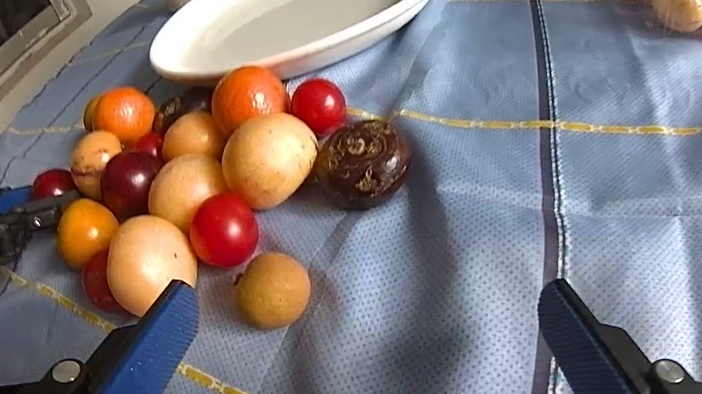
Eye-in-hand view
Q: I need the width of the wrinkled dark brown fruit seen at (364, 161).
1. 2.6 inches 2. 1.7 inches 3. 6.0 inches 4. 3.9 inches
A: 2
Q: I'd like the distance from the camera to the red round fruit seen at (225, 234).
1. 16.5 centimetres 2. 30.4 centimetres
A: 1
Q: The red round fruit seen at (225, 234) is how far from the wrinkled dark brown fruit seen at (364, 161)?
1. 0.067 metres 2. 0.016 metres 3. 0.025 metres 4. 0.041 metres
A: 1
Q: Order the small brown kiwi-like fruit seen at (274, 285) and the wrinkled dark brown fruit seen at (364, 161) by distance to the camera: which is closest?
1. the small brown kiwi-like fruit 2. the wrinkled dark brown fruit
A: 1
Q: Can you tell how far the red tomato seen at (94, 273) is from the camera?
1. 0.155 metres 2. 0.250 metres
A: 1
